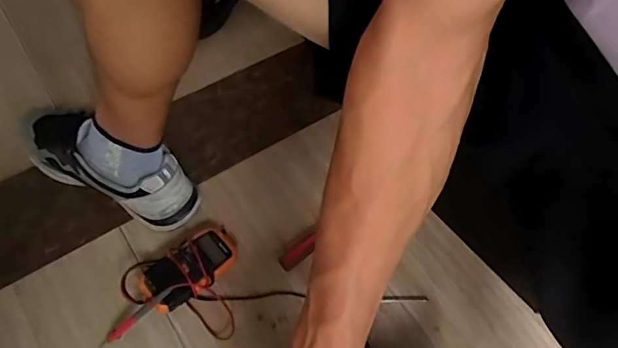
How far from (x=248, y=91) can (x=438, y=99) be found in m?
0.49

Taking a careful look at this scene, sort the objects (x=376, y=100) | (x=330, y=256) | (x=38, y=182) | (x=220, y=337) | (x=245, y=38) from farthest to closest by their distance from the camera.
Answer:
(x=245, y=38) > (x=38, y=182) > (x=220, y=337) > (x=330, y=256) > (x=376, y=100)

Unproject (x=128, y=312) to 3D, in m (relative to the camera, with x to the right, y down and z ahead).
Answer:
(-0.210, 0.161, 0.574)

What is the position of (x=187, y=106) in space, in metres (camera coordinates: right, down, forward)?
(-0.182, -0.102, 0.738)

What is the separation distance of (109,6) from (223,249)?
33.4cm

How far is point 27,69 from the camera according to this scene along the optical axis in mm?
700

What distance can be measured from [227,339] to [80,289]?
0.20 metres

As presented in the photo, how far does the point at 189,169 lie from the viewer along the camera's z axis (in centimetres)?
70.5

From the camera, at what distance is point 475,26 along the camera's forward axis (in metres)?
0.28

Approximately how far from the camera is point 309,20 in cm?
39.2

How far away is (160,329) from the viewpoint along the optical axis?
1.943ft

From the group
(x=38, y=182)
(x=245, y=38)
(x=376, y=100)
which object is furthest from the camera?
(x=245, y=38)

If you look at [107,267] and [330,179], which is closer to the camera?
[330,179]

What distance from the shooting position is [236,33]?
2.656ft

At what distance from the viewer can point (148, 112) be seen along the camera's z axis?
492 mm

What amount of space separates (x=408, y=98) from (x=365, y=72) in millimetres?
29

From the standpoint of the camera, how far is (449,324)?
2.038 feet

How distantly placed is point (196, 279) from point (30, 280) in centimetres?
20.8

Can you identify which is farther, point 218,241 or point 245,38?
point 245,38

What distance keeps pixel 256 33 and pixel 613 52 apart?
630 mm

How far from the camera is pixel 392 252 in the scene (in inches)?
13.07

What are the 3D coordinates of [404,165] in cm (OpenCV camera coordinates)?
(6.0, -0.6, 31.0)

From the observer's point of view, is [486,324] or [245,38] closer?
[486,324]
